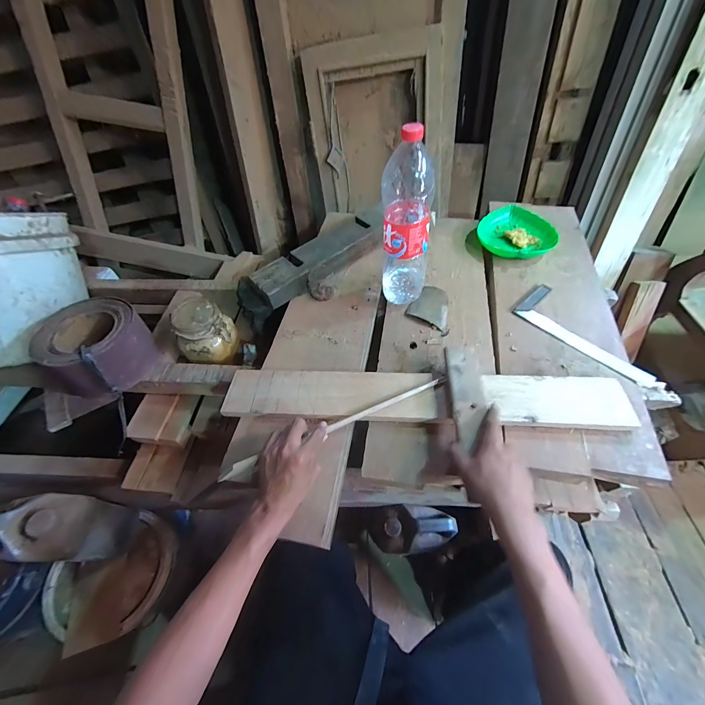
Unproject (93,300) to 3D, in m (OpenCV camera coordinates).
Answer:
(-0.537, -0.107, 0.648)

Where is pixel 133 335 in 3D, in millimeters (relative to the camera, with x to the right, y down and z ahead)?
(-429, -33, 611)

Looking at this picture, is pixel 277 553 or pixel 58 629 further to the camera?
pixel 58 629

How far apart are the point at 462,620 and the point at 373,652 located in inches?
5.63

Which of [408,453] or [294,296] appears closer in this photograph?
[408,453]

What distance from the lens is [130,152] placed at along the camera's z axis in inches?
43.09

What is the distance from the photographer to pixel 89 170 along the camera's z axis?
97.3cm

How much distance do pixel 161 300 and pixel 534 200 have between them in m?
1.16

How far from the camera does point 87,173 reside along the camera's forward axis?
971 millimetres

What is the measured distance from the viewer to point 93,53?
917 millimetres

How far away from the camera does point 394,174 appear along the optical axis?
0.49 m

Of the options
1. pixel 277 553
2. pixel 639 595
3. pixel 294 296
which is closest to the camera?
pixel 277 553

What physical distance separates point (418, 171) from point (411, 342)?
0.956 feet

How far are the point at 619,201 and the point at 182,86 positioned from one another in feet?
4.08

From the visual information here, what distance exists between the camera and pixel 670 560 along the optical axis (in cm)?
91.7

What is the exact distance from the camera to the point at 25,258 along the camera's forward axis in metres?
0.62

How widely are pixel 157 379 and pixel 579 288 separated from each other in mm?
922

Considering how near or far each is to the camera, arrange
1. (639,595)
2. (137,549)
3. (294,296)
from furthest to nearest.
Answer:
(639,595) > (137,549) > (294,296)

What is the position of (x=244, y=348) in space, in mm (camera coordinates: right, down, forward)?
(-253, -9, 731)

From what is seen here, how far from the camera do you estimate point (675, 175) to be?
0.86m

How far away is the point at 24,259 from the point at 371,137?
864mm

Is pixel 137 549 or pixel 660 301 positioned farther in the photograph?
pixel 660 301

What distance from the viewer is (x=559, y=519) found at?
98.1cm
